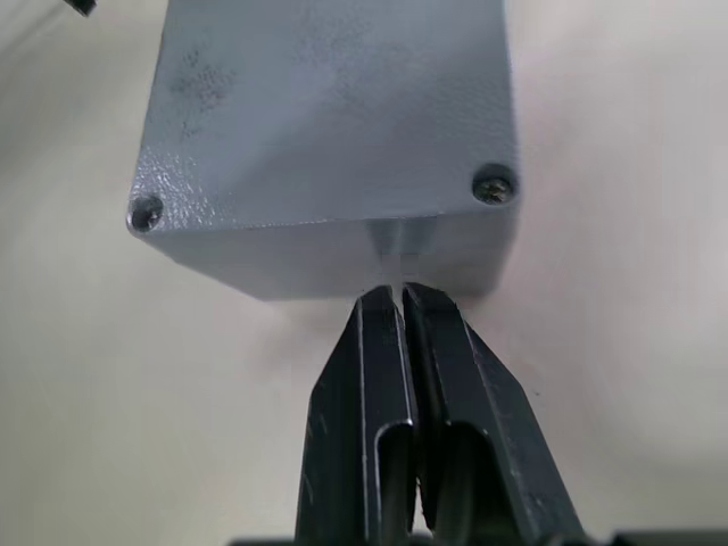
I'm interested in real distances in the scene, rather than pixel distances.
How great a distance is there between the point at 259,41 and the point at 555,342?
9.6 cm

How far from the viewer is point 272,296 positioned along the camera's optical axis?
4.81 inches

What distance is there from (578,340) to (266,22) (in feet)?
0.331

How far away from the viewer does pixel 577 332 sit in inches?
4.16

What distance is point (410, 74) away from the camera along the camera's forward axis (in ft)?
0.270

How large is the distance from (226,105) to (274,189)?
24 mm

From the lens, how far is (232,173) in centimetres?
8.6

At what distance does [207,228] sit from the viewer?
0.273 feet

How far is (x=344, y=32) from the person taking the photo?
8.9 centimetres

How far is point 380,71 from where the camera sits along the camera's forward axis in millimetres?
84

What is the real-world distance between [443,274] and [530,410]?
43 millimetres

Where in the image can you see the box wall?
(284,261)

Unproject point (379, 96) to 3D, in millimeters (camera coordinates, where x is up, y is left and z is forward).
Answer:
(32, -3, 83)

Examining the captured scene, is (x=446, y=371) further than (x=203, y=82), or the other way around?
(x=203, y=82)

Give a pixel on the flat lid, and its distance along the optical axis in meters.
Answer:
(331, 102), 0.085 meters

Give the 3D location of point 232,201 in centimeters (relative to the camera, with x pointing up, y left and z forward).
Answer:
(1.3, 2.5, 8.4)

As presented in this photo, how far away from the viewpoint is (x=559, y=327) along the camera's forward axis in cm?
10.7
